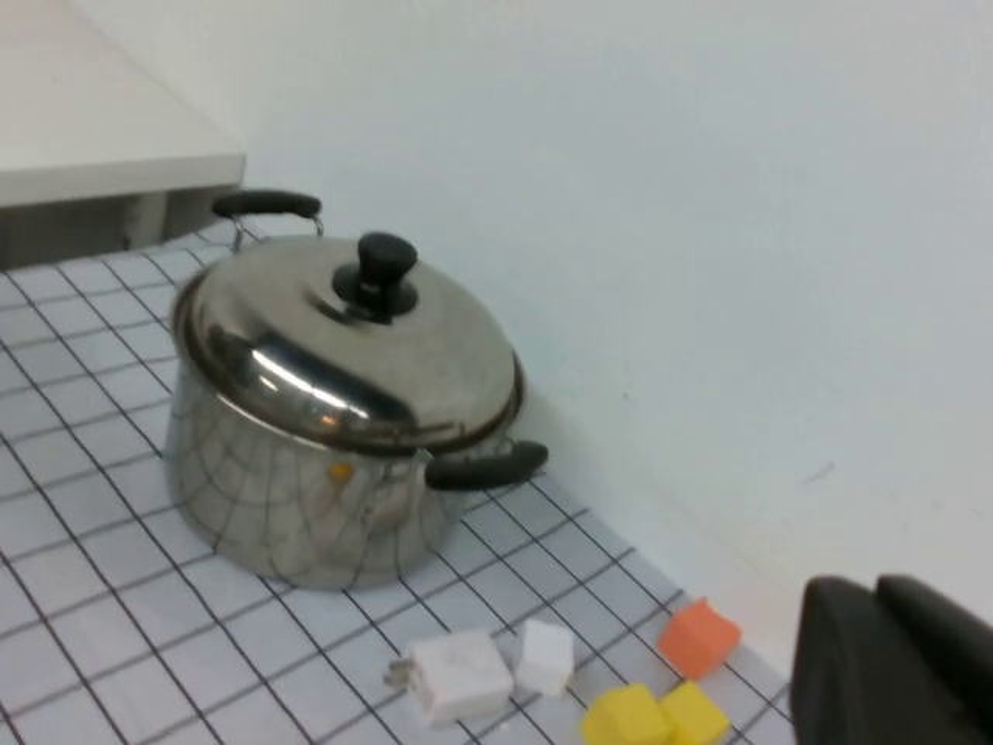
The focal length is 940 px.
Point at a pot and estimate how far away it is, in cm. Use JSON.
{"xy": [295, 497], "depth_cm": 54.7}
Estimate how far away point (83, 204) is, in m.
0.92
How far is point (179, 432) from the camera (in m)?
0.58
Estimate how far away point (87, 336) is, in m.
0.74
